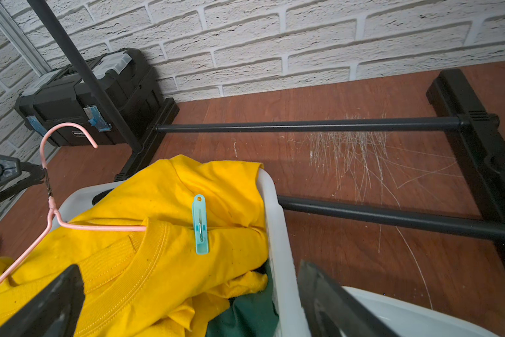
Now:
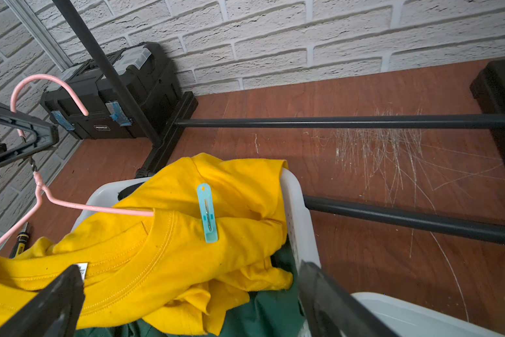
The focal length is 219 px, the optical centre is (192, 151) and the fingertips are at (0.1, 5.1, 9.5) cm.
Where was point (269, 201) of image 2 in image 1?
[251, 208]
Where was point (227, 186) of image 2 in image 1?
[208, 191]
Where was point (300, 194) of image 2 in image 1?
[275, 194]
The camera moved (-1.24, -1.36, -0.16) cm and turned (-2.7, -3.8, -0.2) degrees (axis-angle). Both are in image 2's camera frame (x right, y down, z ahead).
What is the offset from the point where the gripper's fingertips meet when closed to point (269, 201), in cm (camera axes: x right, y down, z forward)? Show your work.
In image 1: (251, 208)
Lens distortion: small
With the camera's turn undone = (251, 208) rotated by (2.7, 3.8, 0.2) degrees = (266, 198)
Shift in x = 266 − 269 = -3 px, too small to triangulate
Estimated depth ≈ 26.8 cm
Right of the camera ≈ 9.4 cm
Down from the camera ≈ 5.8 cm
From the fingertips = (right, down, depth) − fingertips = (9.4, 5.8, 26.8) − (0.1, 5.1, 9.5) = (9.3, 0.7, 17.3) cm
Between the fingers? no
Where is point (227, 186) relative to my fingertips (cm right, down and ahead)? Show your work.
In image 1: (208, 191)
Lens distortion: small
With the camera's turn undone = (208, 191) rotated by (2.7, 3.8, 0.2) degrees = (222, 181)
Shift in x = 222 − 227 = -5 px, too small to triangulate
Estimated depth ≈ 28.7 cm
Right of the camera ≈ 4.6 cm
Down from the camera ≈ 4.2 cm
From the fingertips = (right, down, depth) − fingertips = (4.6, 4.2, 28.7) − (0.1, 5.1, 9.5) = (4.5, -0.9, 19.2) cm
Between the fingers? no
